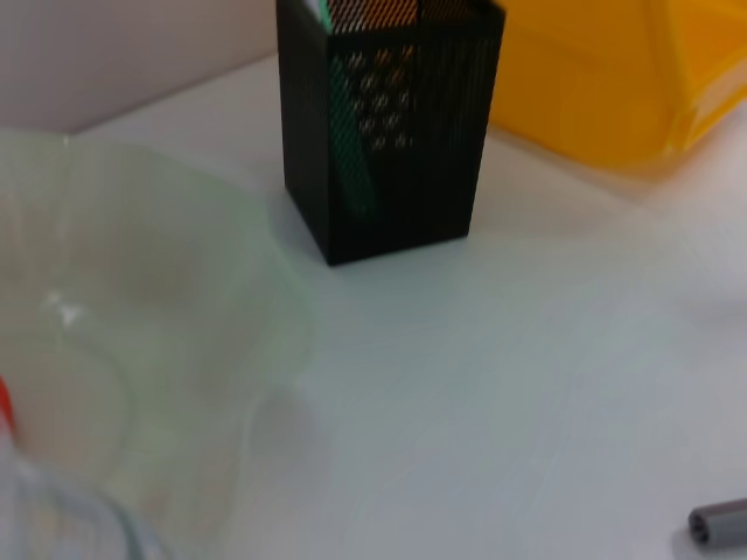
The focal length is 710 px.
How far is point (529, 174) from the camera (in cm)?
37.3
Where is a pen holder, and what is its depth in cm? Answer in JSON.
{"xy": [391, 140], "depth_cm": 28.0}
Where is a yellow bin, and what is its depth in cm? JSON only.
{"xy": [608, 83], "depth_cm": 33.8}
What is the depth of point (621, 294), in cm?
30.8
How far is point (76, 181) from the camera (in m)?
0.289
